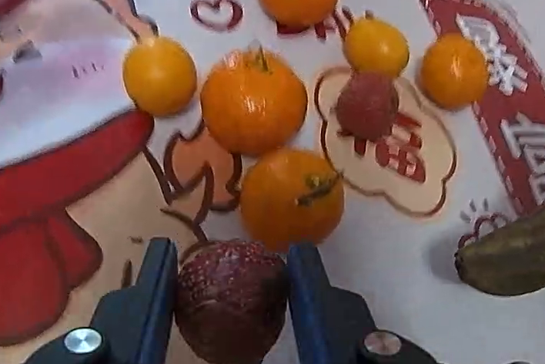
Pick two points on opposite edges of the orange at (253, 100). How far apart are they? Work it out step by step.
Actual size ≈ 4.3 cm
Opposite edges: (212, 136), (290, 69)
Size in pixels = √((290 - 212)² + (136 - 69)²) = 103 px
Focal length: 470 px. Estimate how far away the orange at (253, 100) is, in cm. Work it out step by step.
Distance = focal length × actual size / size in pixels = 470 × 4.3 / 103 = 19.6 cm
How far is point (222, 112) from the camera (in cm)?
18.9
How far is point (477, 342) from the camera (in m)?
0.18
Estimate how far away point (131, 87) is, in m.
0.20
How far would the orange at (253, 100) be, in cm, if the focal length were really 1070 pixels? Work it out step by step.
Distance = focal length × actual size / size in pixels = 1070 × 4.3 / 103 = 44.7 cm
